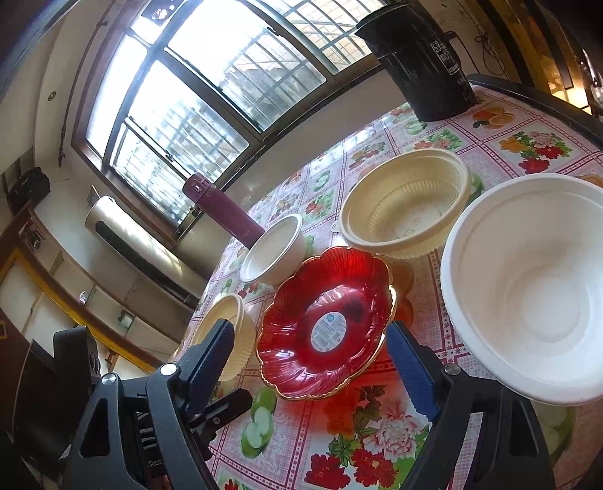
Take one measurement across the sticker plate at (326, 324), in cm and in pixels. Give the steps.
True size ~ 4.4 cm
Edge pixels: (316, 350), (340, 313)
Size in the image = sqrt((340 - 316)**2 + (350 - 313)**2) = 44 px
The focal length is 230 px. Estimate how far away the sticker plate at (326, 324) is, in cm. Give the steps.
Depth = focal length * true size / size in the image = 230 * 4.4 / 44 = 23.0 cm
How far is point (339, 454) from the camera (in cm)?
12.8
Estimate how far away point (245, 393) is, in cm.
14.7
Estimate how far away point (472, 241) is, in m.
0.126
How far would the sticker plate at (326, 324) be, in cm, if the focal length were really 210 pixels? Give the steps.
Depth = focal length * true size / size in the image = 210 * 4.4 / 44 = 21.0 cm
